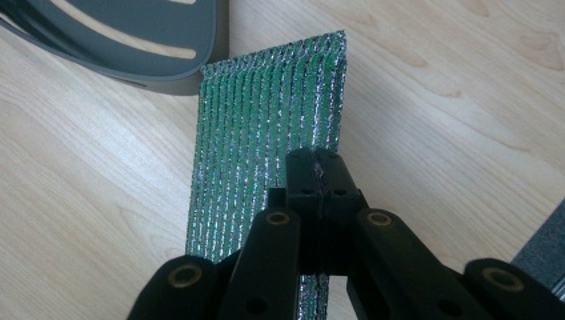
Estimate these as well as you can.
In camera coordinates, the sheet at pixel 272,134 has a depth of 13.3 cm.
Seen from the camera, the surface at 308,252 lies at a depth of 8.1 cm.
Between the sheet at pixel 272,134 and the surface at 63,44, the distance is 18.7 cm.
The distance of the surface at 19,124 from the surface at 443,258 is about 32.6 cm.
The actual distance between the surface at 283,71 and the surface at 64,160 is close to 18.5 cm.
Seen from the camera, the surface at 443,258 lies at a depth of 21.2 cm.
